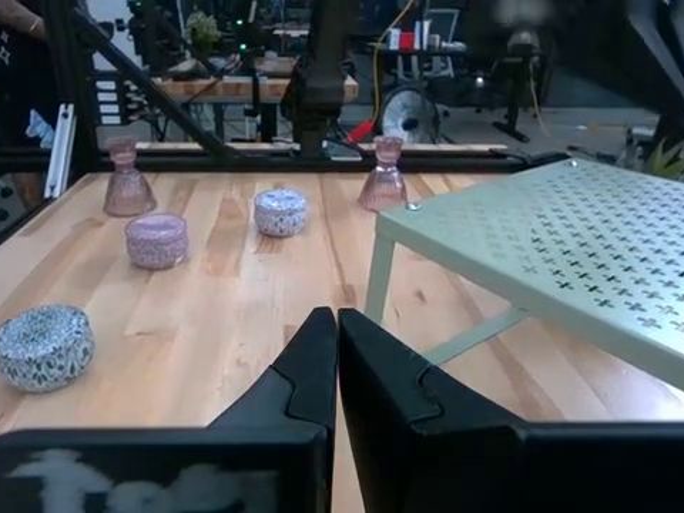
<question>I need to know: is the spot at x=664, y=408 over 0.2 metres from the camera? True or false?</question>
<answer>True.</answer>
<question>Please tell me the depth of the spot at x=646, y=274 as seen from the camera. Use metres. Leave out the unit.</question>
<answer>0.218</answer>
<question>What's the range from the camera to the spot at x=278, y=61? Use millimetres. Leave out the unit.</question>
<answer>1738</answer>
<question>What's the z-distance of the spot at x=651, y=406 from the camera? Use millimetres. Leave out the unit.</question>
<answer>342</answer>
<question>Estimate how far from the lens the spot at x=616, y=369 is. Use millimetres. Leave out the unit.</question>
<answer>374</answer>
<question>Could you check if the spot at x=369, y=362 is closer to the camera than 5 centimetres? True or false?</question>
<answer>False.</answer>
